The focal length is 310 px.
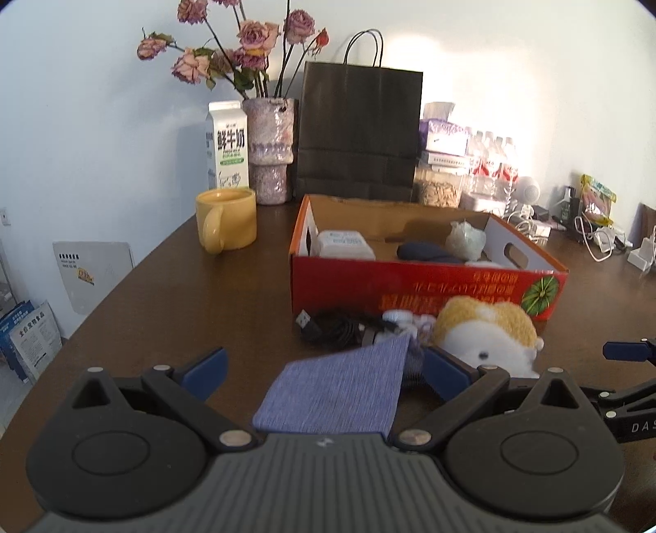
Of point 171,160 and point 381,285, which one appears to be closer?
point 381,285

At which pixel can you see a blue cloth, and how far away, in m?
(340, 390), 0.208 m

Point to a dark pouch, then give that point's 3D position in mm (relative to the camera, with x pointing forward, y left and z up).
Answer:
(427,251), at (406, -139, 30)

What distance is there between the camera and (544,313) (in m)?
0.310

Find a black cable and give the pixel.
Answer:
(332, 330)

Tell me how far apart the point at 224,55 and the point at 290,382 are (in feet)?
2.052

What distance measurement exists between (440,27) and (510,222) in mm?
534

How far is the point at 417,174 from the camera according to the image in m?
0.643

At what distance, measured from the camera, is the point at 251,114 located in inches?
22.13

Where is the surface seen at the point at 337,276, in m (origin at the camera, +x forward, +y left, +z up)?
(0.283, -0.011, -0.002)

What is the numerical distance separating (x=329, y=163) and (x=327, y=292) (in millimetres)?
416

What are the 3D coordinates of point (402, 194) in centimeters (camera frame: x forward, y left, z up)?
(64.5, -16.8, 17.5)

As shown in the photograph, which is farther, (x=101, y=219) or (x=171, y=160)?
(x=101, y=219)

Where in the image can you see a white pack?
(343, 244)

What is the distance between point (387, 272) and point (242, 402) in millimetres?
169

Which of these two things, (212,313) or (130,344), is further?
(212,313)

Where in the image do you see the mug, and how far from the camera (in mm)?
[228,219], 421 mm

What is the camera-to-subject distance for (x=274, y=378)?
0.238m

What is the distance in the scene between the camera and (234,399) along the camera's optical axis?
21.4cm

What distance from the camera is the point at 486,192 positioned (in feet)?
2.306

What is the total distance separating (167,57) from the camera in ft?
1.900

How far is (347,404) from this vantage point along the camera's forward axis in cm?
19.6
